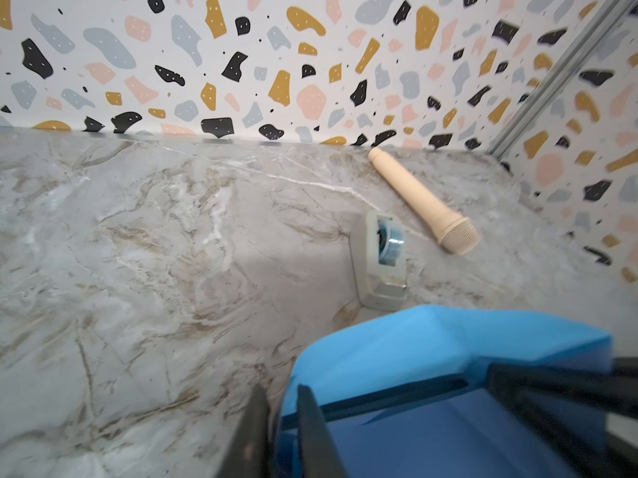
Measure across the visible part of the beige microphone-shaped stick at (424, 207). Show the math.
Actual size ≈ 21.0 cm
Opposite edges: (373, 166), (473, 247)
Size in pixels = √((473 - 373)² + (247 - 166)²) = 129 px
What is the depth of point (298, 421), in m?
0.079
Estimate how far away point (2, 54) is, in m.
0.356
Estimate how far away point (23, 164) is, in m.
0.359
